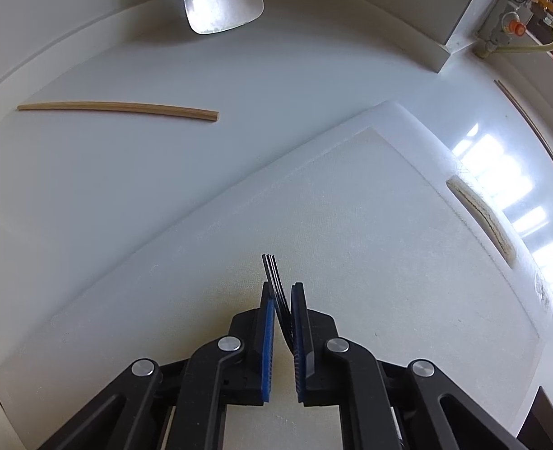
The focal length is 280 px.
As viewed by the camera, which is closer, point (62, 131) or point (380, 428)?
point (380, 428)

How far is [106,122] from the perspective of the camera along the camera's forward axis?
0.180 metres

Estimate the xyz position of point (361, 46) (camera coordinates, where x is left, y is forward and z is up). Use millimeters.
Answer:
(-106, 284, 224)

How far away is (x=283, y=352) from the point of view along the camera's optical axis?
0.406 ft

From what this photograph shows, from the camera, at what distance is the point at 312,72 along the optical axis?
0.777 ft

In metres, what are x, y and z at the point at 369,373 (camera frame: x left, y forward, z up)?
(-0.024, 0.061, -0.038)

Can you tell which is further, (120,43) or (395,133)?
(120,43)

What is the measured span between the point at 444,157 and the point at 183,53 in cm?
26.6

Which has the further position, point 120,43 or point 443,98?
point 443,98

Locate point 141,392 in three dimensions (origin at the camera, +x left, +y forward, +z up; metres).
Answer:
(0.034, 0.055, -0.042)

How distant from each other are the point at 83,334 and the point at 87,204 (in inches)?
3.28

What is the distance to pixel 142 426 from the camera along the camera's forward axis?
46 mm

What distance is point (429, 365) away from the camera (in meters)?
0.061

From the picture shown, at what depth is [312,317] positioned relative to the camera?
0.093 meters

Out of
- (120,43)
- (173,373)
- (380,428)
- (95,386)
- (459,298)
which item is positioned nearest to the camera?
(380,428)

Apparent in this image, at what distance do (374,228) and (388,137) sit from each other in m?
0.086

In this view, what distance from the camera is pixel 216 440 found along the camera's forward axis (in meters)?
0.045

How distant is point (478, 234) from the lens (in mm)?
175

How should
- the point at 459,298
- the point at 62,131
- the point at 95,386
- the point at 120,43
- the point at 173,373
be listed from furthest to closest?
1. the point at 120,43
2. the point at 62,131
3. the point at 459,298
4. the point at 95,386
5. the point at 173,373

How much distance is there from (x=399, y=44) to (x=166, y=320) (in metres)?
0.427

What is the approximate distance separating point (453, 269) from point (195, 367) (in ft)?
0.557

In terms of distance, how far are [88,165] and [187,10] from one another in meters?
0.178

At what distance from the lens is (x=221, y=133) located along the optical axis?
0.189m
